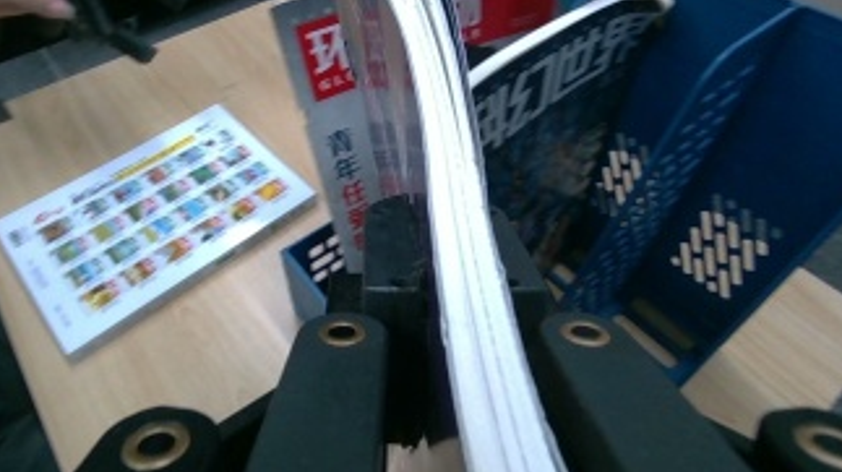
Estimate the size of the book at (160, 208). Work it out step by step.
Real size: about 25.5 cm
Opposite edges: (30, 292), (261, 144)
Size in the image = sqrt((261 - 30)^2 + (292 - 144)^2) = 274 px
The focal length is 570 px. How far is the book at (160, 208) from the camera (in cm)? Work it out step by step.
Distance = focal length * real size / size in the image = 570 * 25.5 / 274 = 53.0 cm
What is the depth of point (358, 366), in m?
0.065
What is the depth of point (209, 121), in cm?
63.6
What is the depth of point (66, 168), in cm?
61.6
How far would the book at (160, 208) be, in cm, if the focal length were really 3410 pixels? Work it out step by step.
Distance = focal length * real size / size in the image = 3410 * 25.5 / 274 = 317.4 cm
